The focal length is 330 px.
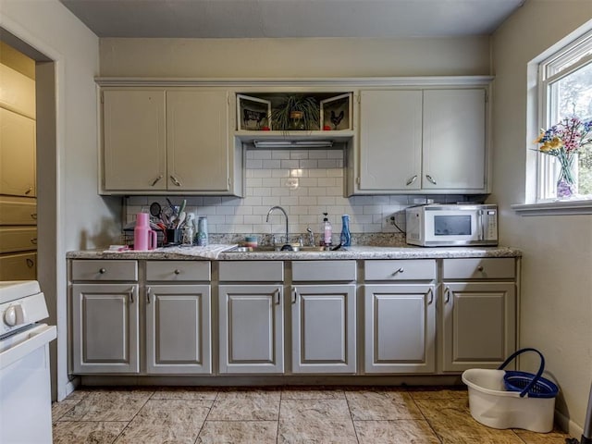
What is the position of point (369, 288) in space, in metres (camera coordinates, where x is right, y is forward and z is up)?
(0.48, 2.19, -0.43)

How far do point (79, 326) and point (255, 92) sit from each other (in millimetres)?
2024

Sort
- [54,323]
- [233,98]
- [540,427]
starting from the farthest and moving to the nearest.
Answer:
[233,98] > [54,323] > [540,427]

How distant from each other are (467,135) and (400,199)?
0.69 meters

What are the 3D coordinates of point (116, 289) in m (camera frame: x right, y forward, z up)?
(-1.18, 2.19, -0.45)

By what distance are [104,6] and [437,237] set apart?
9.15ft

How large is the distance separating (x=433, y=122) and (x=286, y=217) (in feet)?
4.46

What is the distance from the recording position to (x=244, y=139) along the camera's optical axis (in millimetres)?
2627

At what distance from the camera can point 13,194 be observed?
260 cm

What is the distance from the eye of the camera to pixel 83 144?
2.35 meters

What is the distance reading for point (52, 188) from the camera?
2.09m

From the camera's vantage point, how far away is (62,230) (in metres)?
2.14

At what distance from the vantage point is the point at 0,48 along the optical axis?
2398 millimetres

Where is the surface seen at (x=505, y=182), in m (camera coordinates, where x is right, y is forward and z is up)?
(1.48, 2.35, 0.28)

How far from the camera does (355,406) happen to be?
2.05 meters

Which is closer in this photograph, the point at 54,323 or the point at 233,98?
the point at 54,323

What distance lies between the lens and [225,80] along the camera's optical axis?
8.13ft

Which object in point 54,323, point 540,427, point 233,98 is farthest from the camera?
point 233,98

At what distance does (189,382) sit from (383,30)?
2902mm

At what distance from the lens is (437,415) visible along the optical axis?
1.95m

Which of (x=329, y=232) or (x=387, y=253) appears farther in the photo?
(x=329, y=232)

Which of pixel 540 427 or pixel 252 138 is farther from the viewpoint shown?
pixel 252 138

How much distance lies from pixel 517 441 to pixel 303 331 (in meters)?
1.26
